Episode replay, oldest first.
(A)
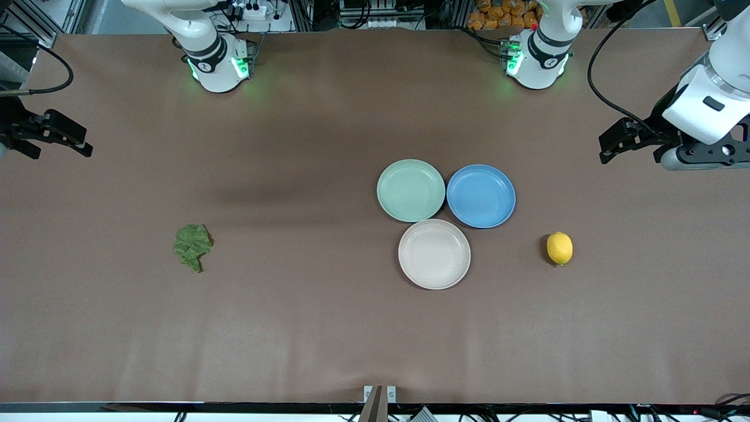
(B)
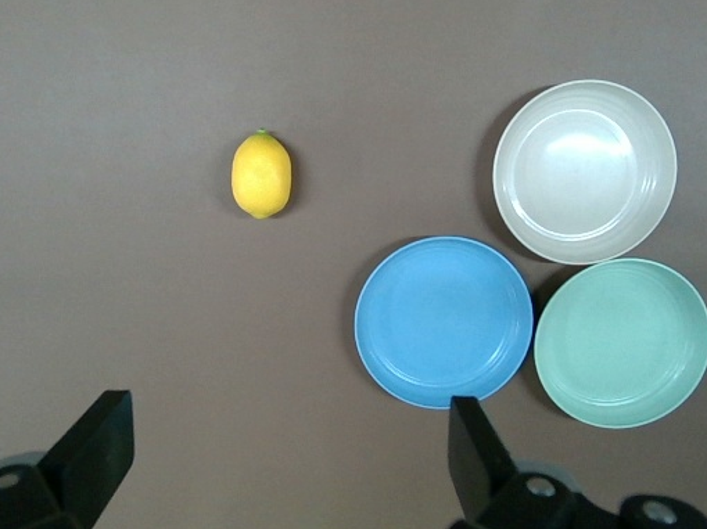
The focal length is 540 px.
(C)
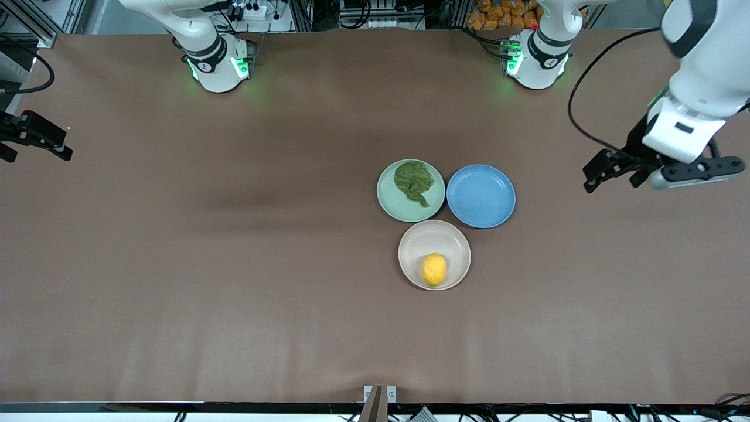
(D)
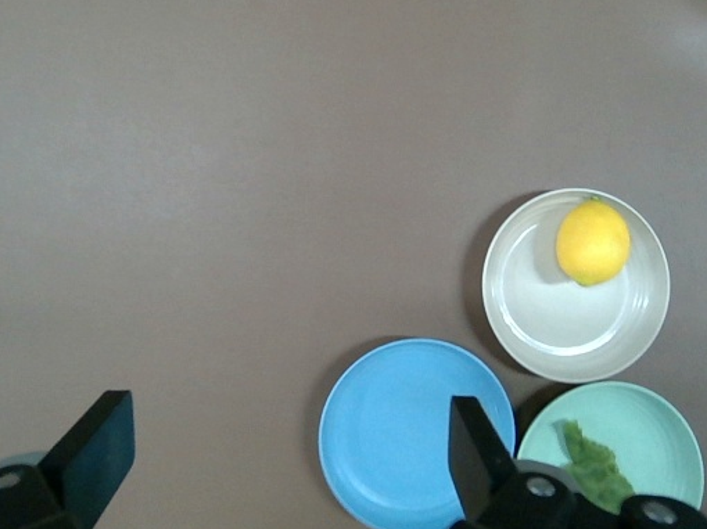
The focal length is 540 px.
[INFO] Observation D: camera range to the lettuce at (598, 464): 55 centimetres.
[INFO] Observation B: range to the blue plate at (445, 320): 61 centimetres.
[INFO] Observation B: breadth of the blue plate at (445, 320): 20 centimetres.
